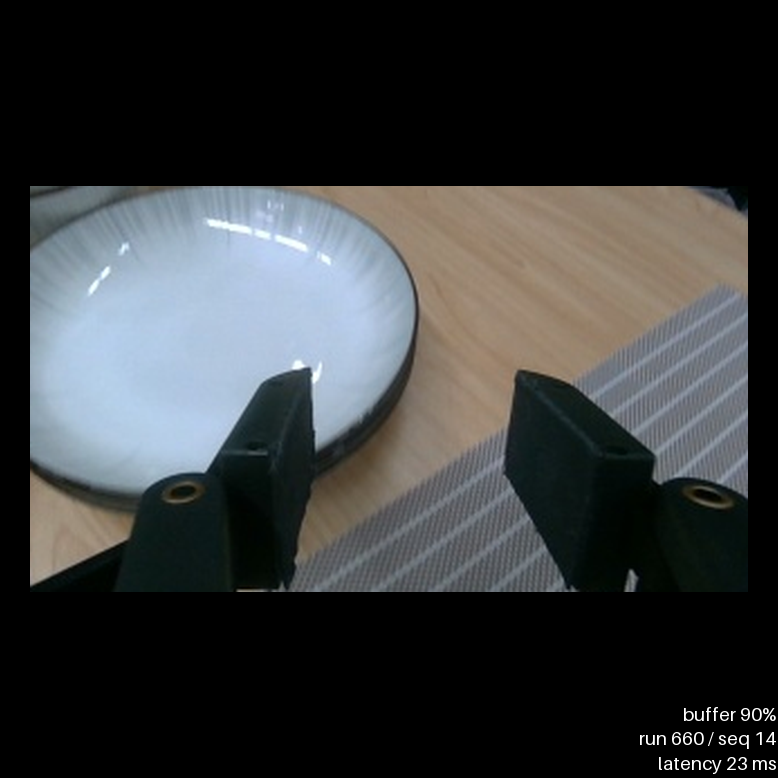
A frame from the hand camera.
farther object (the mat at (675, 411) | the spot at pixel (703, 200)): the spot at pixel (703, 200)
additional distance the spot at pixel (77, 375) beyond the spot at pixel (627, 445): 13 centimetres
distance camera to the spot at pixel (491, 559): 19 centimetres
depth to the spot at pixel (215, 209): 26 centimetres
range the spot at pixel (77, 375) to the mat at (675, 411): 28 centimetres
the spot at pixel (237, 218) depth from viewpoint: 26 centimetres
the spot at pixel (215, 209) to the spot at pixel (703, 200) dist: 36 centimetres
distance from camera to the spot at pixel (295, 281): 26 centimetres
